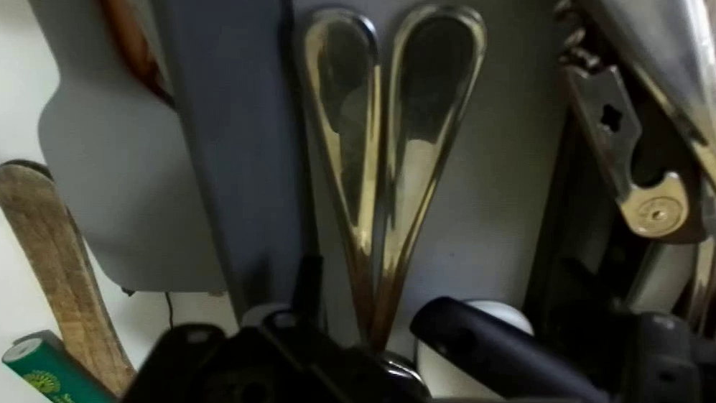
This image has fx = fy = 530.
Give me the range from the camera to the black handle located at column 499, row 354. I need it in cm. 19.0 cm
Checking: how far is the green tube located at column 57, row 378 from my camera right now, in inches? 9.5 in
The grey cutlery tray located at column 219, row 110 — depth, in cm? 12.9 cm
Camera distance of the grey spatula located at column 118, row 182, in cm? 17.5 cm
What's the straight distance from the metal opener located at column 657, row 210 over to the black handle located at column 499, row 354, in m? 0.072 m
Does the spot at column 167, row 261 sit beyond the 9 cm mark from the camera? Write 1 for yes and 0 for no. 1
